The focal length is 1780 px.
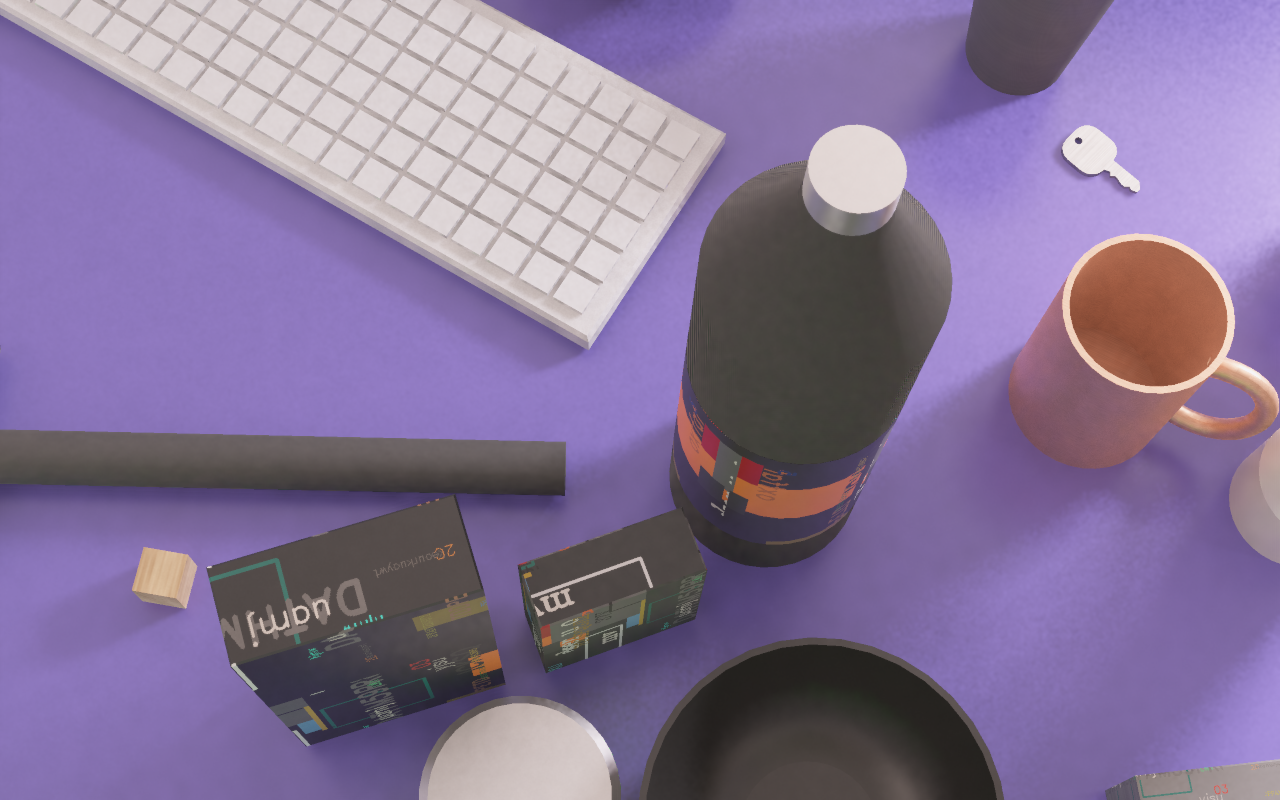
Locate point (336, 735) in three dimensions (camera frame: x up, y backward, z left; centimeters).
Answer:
(-14.7, -78.2, 13.3)

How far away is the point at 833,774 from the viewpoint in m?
0.783

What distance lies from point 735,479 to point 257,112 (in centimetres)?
32.5

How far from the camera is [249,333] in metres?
0.850

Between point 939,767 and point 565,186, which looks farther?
point 565,186

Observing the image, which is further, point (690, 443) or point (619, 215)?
point (619, 215)

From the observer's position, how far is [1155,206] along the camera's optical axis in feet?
2.907

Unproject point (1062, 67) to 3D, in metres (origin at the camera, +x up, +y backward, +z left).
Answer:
(0.165, -0.886, -0.210)

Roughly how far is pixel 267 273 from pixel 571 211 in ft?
0.492

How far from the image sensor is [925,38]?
915 mm

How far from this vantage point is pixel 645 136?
87.3 cm

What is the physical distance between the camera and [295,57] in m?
0.882

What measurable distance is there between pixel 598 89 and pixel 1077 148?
241mm

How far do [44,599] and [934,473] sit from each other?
41.1 centimetres

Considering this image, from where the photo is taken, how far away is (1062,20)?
2.703 feet

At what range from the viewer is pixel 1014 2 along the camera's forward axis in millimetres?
824

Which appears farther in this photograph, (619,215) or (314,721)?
(619,215)
